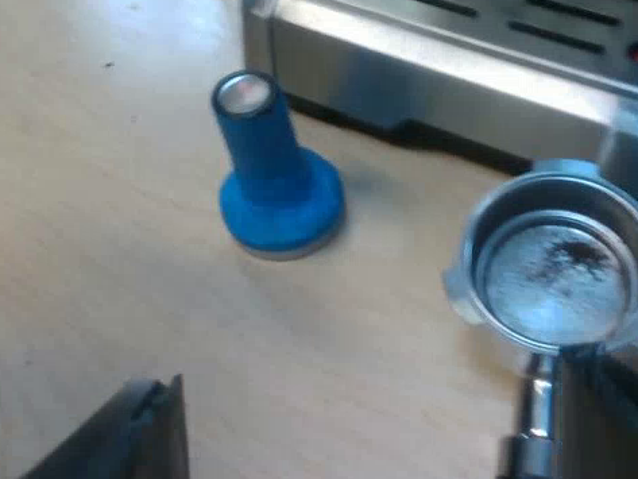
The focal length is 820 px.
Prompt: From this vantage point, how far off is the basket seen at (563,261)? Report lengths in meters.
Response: Roughly 0.258 meters.

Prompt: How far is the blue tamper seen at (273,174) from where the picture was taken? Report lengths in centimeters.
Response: Roughly 30.7 centimeters.

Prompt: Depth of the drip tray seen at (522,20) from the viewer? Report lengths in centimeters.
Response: Roughly 30.6 centimeters.

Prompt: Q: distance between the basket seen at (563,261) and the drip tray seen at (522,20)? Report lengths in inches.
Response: Roughly 4.0 inches.

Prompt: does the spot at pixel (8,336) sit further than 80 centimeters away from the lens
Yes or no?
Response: No.

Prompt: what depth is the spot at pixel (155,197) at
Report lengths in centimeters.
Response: Roughly 36.0 centimeters.

